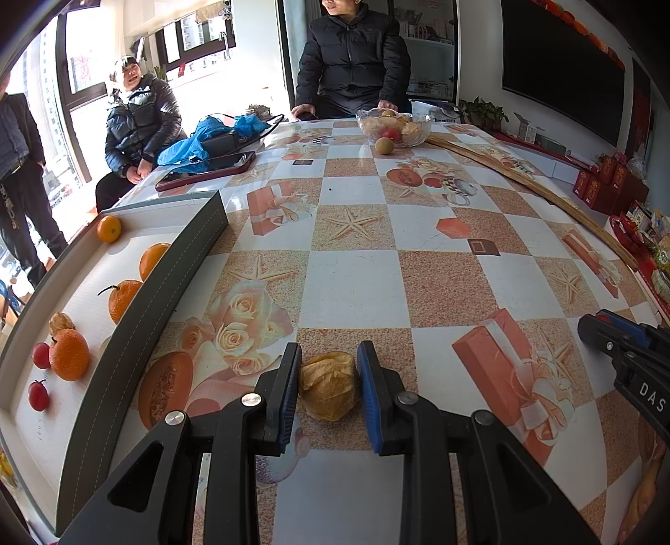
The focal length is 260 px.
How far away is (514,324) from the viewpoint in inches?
5.12

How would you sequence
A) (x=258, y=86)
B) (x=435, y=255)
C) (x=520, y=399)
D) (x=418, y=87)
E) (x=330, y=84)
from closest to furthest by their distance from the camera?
(x=520, y=399) → (x=435, y=255) → (x=330, y=84) → (x=258, y=86) → (x=418, y=87)

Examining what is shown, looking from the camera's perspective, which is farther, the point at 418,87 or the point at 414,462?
the point at 418,87

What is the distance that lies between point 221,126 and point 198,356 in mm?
422

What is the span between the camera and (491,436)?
2.06 inches

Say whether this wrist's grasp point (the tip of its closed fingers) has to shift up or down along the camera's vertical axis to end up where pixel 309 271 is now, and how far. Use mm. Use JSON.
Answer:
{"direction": "up", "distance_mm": 45}

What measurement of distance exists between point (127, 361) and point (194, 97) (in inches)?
64.39

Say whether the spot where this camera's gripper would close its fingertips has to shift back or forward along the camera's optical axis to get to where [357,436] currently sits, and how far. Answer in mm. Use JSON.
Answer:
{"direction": "back", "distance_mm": 30}

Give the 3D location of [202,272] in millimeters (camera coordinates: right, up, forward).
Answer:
(-96, 11, 180)

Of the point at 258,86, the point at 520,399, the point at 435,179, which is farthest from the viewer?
the point at 258,86

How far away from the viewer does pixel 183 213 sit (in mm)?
219

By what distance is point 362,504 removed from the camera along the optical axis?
7.8 centimetres

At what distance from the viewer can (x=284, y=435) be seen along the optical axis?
0.217 feet

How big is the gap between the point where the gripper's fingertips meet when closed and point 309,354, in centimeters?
1.0

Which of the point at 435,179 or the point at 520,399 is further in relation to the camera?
the point at 435,179

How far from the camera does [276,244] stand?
19.3 centimetres

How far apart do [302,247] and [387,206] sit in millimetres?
92

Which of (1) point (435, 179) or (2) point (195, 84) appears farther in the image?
(2) point (195, 84)

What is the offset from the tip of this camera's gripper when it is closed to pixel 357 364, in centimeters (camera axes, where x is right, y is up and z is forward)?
(1.3, 0.0, -2.0)

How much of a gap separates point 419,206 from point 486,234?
0.223 feet

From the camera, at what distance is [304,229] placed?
20.5 cm

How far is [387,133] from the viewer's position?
0.324 m

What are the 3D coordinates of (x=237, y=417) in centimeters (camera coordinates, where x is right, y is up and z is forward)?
(-2.7, -3.8, 6.5)

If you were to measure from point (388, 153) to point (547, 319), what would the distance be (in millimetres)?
290

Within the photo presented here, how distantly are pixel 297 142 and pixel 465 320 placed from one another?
1.262 feet

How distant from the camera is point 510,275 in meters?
0.157

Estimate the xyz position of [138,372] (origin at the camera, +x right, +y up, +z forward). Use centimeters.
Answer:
(-11.5, -5.2, 11.9)
